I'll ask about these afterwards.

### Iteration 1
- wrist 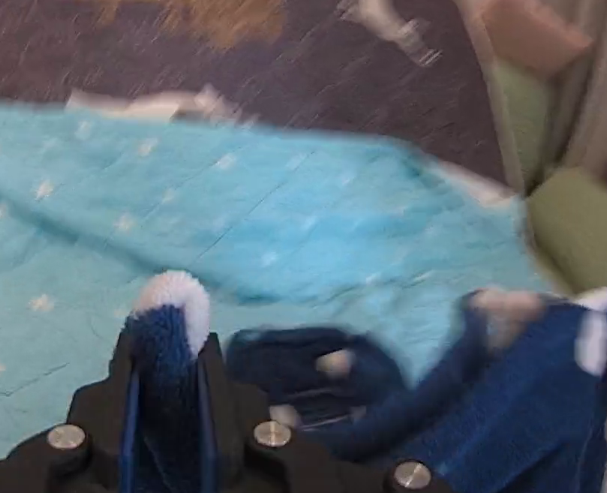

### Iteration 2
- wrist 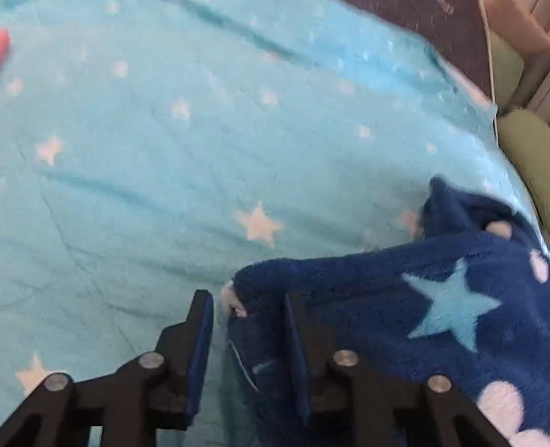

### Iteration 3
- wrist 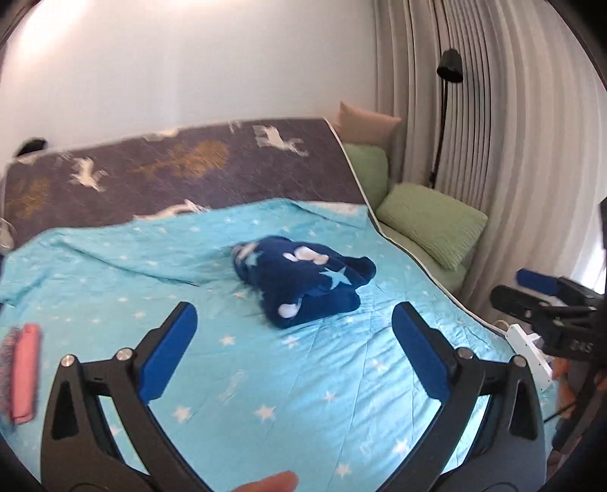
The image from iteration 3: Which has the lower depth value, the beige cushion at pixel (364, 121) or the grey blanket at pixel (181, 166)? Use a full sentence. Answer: Between the beige cushion at pixel (364, 121) and the grey blanket at pixel (181, 166), the one more in the foreground is the grey blanket.
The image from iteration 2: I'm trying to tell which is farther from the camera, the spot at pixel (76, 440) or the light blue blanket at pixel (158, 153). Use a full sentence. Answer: Between the spot at pixel (76, 440) and the light blue blanket at pixel (158, 153), the greater distance from the camera belongs to the light blue blanket at pixel (158, 153).
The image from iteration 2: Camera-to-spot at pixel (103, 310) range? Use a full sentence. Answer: Measured from the camera, the spot at pixel (103, 310) is 11.6 cm away.
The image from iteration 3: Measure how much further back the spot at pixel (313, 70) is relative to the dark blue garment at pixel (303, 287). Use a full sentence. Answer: The distance from the camera to the spot at pixel (313, 70) minus the distance to the dark blue garment at pixel (303, 287) comes out to 75.0 cm.
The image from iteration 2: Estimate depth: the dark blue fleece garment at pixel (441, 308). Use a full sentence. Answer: The scene depth at the dark blue fleece garment at pixel (441, 308) is 12.9 cm.
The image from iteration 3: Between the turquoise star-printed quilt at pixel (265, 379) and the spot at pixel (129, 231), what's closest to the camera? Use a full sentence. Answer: Between the turquoise star-printed quilt at pixel (265, 379) and the spot at pixel (129, 231), the one more in the foreground is the turquoise star-printed quilt at pixel (265, 379).
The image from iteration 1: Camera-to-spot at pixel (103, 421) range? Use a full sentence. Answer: Relative to the camera, the spot at pixel (103, 421) sits at a depth of 7.0 cm.
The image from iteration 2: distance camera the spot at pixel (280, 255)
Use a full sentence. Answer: From where the picture was taken, the spot at pixel (280, 255) is about 16.6 cm away.
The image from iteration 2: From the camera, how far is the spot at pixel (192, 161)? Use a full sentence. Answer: Looking through the camera, the spot at pixel (192, 161) is about 18.8 cm away.
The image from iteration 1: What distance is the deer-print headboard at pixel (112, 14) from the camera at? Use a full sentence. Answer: The distance between the camera and the deer-print headboard at pixel (112, 14) comes out to 69.4 cm.
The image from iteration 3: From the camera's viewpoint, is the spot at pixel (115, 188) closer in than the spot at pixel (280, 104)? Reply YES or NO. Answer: YES
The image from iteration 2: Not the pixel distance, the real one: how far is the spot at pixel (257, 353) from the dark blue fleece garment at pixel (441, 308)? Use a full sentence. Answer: The vector from the spot at pixel (257, 353) to the dark blue fleece garment at pixel (441, 308) has a length of 8.7 cm.
